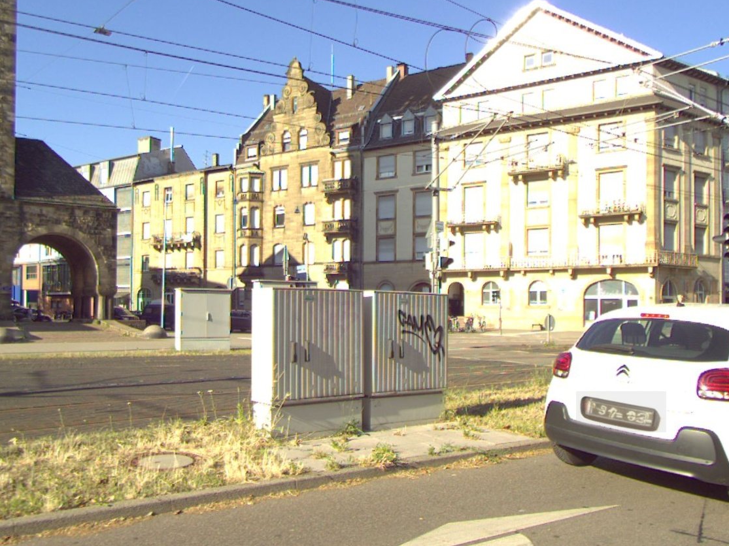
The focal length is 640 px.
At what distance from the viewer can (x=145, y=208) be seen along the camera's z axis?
71.4 metres

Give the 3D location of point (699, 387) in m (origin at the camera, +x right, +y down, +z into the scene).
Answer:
(2.39, 0.80, 4.90)

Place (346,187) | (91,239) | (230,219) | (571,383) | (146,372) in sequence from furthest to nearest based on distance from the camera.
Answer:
(230,219), (346,187), (91,239), (146,372), (571,383)

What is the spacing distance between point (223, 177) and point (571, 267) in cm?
3519

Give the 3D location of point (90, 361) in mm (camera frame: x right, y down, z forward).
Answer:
(-6286, 1950, 14144)

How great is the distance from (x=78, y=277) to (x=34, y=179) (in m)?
7.81

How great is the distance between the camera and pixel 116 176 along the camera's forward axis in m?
74.0

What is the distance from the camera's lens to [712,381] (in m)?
4.87

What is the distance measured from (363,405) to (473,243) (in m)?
47.5

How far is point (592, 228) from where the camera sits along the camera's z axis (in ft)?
161

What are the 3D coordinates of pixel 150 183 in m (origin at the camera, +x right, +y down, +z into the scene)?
(-24.31, -9.78, 71.24)

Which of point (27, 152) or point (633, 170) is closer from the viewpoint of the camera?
point (27, 152)

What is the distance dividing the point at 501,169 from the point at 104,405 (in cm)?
4746

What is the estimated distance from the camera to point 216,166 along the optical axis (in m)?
66.2

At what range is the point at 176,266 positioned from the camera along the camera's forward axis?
224 ft

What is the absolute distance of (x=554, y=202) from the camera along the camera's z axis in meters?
50.3

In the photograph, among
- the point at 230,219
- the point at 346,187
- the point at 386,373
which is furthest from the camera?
the point at 230,219

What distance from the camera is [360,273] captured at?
190 ft

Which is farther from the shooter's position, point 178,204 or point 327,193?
point 178,204

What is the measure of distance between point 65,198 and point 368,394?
104 ft

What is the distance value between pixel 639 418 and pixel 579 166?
47.2 m

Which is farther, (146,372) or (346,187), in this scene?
(346,187)

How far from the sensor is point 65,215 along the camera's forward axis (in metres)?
33.5
